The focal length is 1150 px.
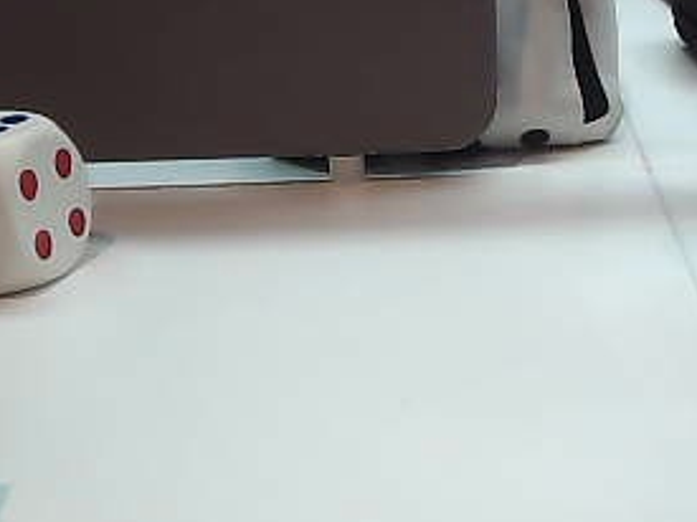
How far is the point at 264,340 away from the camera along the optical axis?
0.559 meters

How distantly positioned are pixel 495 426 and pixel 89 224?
1.031 ft

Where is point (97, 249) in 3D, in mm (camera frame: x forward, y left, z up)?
(696, 147, 6)

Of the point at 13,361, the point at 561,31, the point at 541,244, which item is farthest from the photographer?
the point at 561,31

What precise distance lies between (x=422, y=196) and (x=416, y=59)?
3.31 inches

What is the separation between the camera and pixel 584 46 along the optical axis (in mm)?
790

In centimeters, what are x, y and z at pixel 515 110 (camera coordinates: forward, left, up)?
(78.3, -11.2, 10.1)

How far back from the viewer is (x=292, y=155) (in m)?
0.772

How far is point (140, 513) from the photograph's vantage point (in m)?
0.425

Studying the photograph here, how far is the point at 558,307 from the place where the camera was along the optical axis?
0.567 m

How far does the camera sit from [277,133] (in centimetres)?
76.8

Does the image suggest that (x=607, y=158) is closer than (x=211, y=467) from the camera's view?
No

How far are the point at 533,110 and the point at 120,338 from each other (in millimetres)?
345

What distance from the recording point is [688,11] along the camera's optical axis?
101.5 cm

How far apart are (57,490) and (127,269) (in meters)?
0.231

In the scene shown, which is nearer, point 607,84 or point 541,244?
point 541,244

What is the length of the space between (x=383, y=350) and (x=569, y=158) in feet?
1.033

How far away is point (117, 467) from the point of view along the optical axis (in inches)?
18.05

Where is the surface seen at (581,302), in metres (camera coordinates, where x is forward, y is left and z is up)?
(0.571, -0.117, -0.020)

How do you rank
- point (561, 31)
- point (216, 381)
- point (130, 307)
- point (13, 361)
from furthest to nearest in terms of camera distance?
point (561, 31)
point (130, 307)
point (13, 361)
point (216, 381)

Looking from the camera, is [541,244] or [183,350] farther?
[541,244]

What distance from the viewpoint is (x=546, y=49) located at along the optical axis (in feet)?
2.552

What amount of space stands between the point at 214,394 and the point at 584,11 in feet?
1.378
